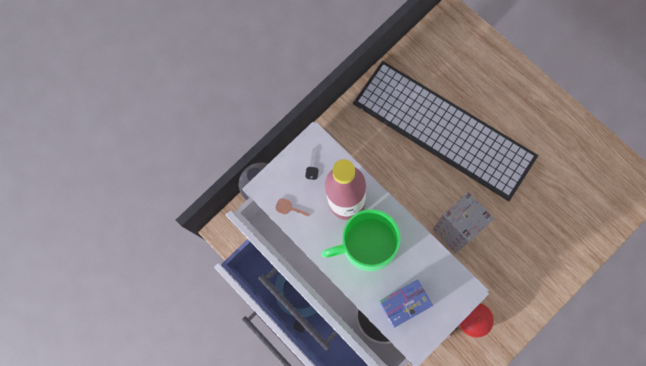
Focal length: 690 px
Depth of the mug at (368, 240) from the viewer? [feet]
Estimated at 3.7 feet.
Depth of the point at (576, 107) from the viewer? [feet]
Estimated at 5.4 feet.
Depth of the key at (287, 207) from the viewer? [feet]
Estimated at 3.7 feet.
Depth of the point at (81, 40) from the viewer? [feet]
Estimated at 8.9 feet.
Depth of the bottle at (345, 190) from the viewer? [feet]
Estimated at 3.2 feet.
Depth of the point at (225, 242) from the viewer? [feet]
Estimated at 5.3 feet.
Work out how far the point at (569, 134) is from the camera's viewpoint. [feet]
It's roughly 5.3 feet from the lens.
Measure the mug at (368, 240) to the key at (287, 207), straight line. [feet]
Around 0.5 feet.
